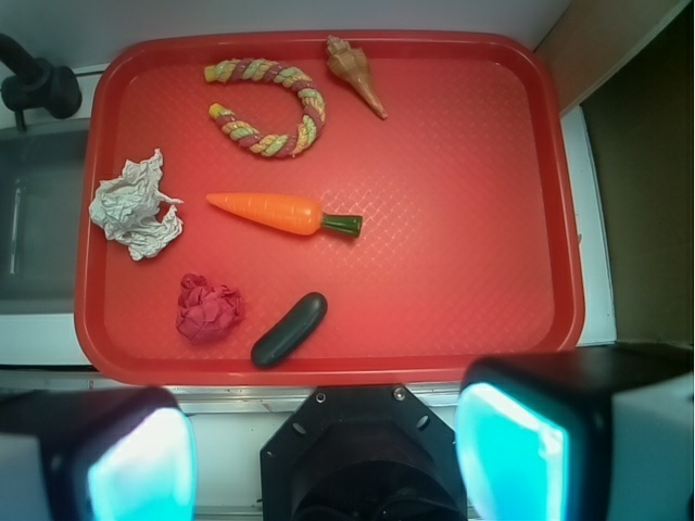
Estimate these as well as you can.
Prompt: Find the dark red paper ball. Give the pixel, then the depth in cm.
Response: x=209, y=309, 25 centimetres

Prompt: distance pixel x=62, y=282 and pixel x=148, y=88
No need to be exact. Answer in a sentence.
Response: Taking depth into account, pixel x=62, y=282 and pixel x=148, y=88 are 18 centimetres apart.

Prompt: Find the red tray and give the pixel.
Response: x=467, y=217

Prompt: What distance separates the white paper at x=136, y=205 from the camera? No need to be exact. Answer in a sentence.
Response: The depth at the white paper at x=136, y=205 is 26 centimetres.

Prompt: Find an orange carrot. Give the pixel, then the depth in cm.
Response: x=283, y=213, 27 centimetres

